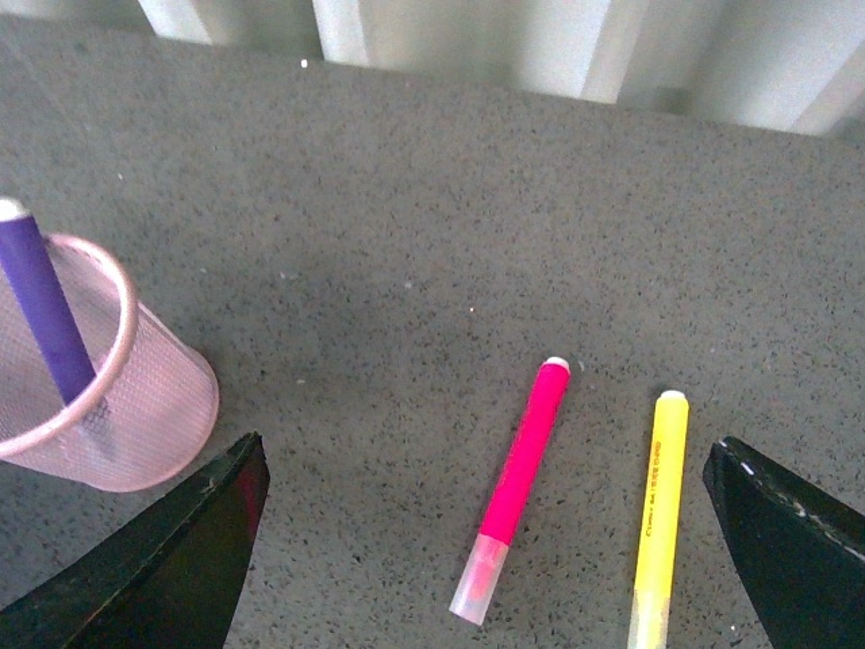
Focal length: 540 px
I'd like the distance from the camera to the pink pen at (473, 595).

0.232 metres.

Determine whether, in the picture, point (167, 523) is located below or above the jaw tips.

Below.

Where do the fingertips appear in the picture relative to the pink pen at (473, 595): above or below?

Above.

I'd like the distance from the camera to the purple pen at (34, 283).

0.200 metres.

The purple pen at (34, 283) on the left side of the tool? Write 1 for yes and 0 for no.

1

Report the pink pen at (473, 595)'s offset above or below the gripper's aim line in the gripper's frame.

Down 0.145 metres.

